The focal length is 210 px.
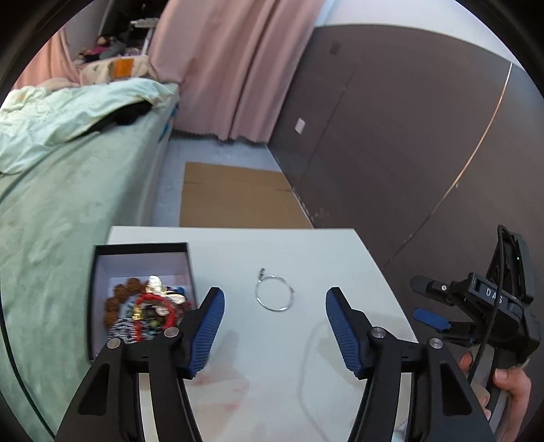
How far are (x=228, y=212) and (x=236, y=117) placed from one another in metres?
0.82

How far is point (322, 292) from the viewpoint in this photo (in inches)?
10.93

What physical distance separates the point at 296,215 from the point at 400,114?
2.399 feet

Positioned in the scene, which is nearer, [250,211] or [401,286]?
[401,286]

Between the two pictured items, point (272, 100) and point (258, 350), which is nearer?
point (258, 350)

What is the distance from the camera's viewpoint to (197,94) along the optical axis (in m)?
1.09

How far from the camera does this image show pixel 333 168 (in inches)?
37.42

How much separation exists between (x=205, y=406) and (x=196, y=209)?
2.888 feet

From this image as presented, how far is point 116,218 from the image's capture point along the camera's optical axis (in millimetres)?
263

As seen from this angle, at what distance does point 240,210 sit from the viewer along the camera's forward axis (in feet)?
3.30

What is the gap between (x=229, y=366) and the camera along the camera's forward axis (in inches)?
6.89

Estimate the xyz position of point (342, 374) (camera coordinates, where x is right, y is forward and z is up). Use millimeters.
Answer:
(81, 200, -163)

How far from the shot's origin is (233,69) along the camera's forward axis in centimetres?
103.4

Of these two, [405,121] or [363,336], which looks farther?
[405,121]

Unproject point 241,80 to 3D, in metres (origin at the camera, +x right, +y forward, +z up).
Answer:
(-0.218, 1.096, 1.032)

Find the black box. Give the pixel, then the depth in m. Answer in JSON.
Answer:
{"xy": [141, 250], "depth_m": 0.174}

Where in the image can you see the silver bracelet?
(275, 299)

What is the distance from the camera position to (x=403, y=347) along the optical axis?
0.06 meters

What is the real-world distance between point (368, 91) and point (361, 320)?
38.73 inches
